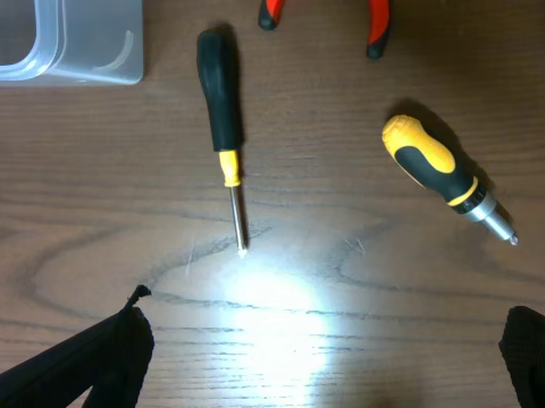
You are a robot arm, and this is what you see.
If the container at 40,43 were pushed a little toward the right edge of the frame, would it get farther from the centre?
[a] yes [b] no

b

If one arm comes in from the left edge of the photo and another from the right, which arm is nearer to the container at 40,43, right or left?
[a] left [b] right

a

